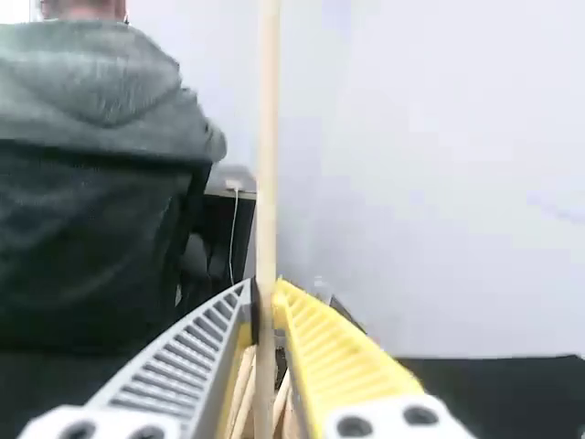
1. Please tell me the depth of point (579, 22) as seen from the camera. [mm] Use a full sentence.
From the lens, point (579, 22) is about 739 mm away.
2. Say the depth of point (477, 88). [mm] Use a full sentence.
Relative to the camera, point (477, 88) sits at a depth of 948 mm.
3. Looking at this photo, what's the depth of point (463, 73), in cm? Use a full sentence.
The depth of point (463, 73) is 98.4 cm.
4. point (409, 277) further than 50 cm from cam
Yes.
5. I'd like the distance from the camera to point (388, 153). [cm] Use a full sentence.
From the viewpoint of this photo, point (388, 153) is 121.5 cm away.
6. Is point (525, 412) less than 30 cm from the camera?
No.
